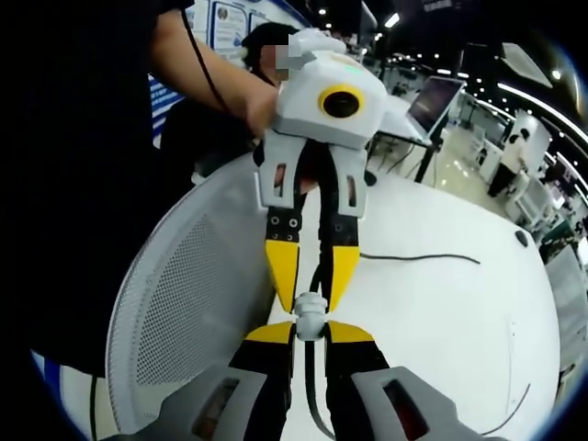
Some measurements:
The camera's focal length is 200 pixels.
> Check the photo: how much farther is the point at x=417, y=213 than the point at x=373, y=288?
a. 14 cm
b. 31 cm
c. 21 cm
a
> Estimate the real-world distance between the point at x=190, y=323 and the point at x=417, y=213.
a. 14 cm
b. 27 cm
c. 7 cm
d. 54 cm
d
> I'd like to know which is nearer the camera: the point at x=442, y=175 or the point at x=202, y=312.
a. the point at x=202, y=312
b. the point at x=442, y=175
a
